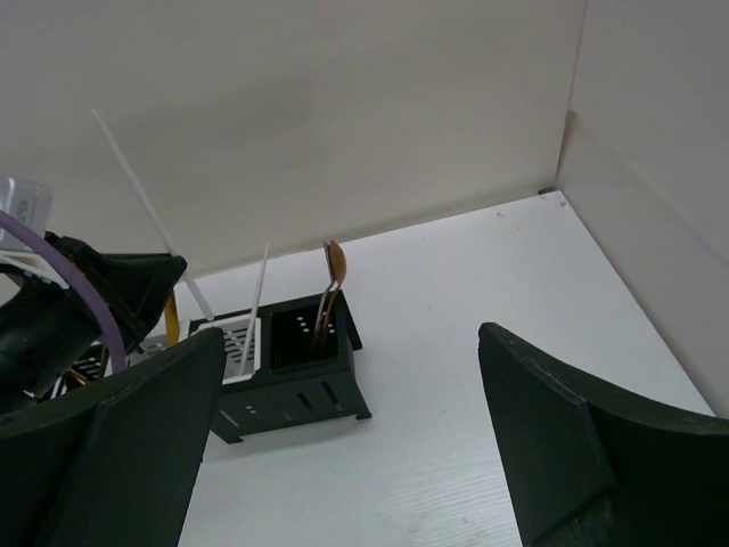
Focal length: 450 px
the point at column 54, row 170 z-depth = 58.1cm.
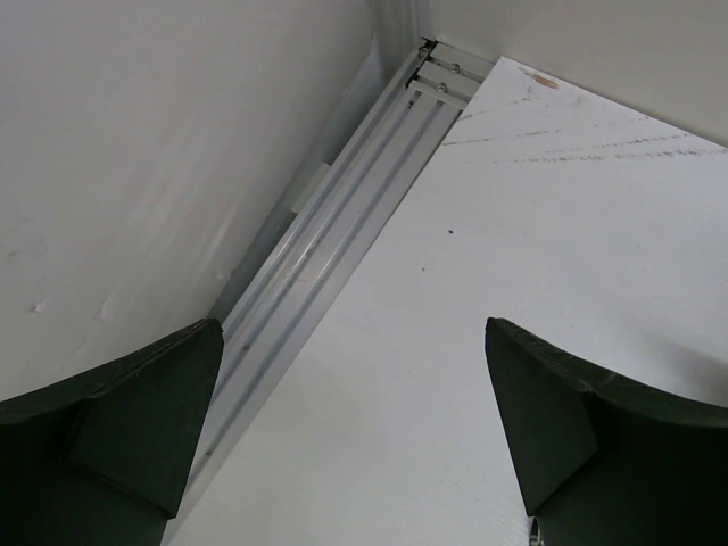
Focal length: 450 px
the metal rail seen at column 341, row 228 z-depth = 49.2cm.
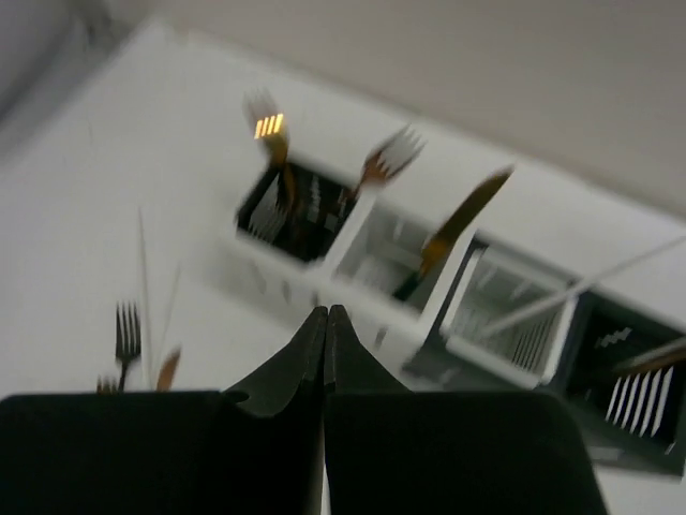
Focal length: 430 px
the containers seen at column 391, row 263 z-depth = 43.1cm.
